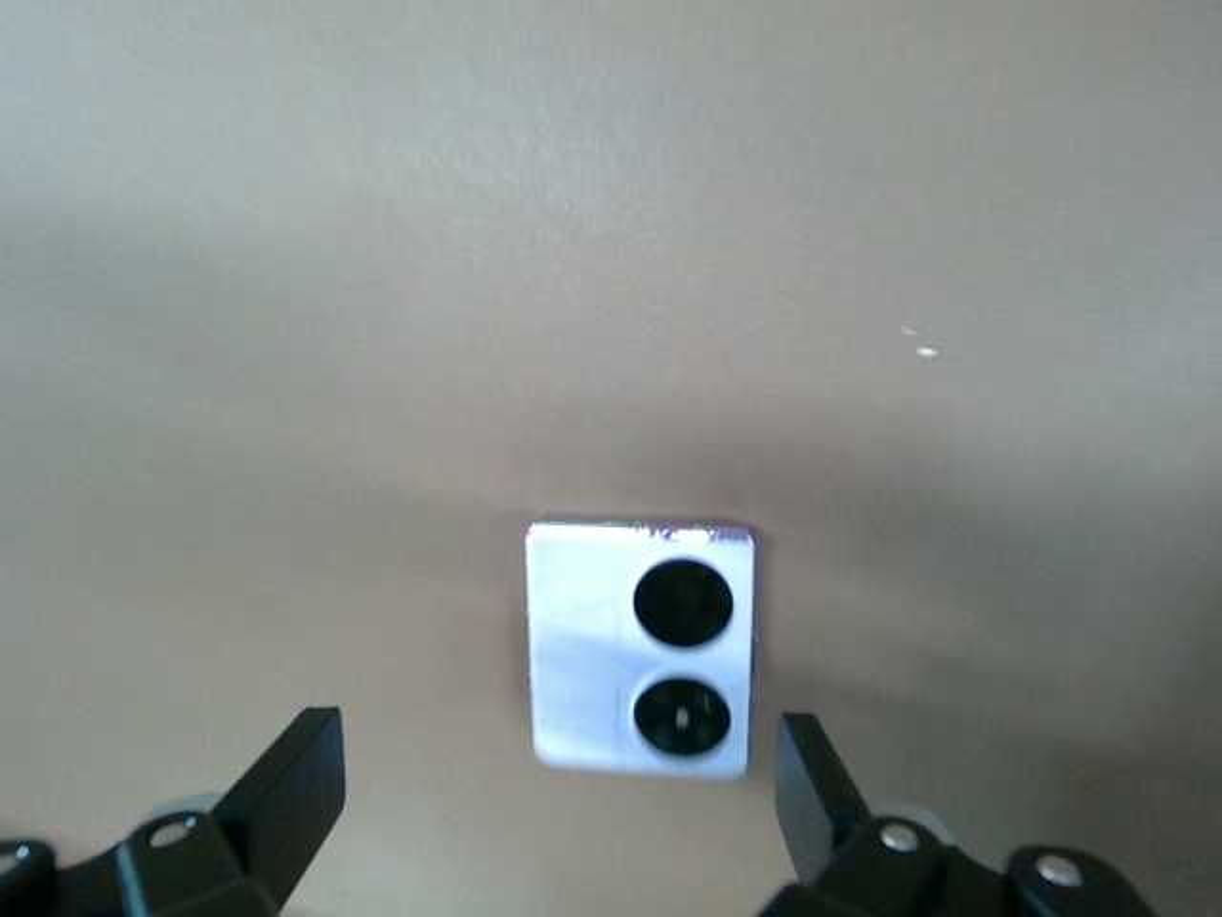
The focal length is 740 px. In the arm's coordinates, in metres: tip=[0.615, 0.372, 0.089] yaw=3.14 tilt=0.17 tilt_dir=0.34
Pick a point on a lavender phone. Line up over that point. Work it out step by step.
Lavender phone: pixel (640, 650)
Spot straight below the gripper: (617, 605)
Offset right in the picture ~ 0.008 m
Offset up in the picture ~ -0.015 m
Picture right, in the arm's axes = (cos(yaw), sin(yaw)) = (cos(3.14), sin(3.14)) = (-1.000, 0.002)
Picture up, in the arm's axes = (-sin(yaw), cos(yaw)) = (-0.002, -1.000)
Move = offset right * picture right + offset up * picture up = 0.008 * (-1.000, 0.002) + (-0.015) * (-0.002, -1.000) = (-0.008, 0.015) m
Goal = tip + move = (0.615, 0.372) + (-0.008, 0.015) = (0.607, 0.387) m
Distance to move = sqrt((-0.008)**2 + 0.015**2) = 0.017 m
Lined up to begin with (within 0.02 m)? 0.017 < 0.02, so yes
